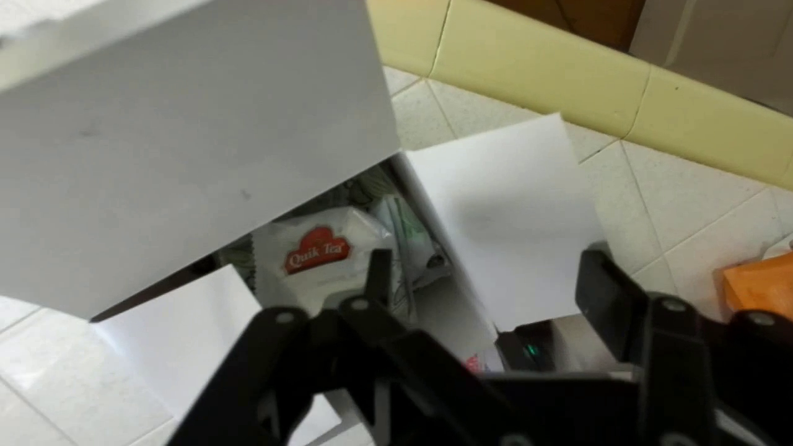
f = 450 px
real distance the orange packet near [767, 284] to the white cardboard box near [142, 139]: 17 in
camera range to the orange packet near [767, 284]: 14 in
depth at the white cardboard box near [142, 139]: 4 in
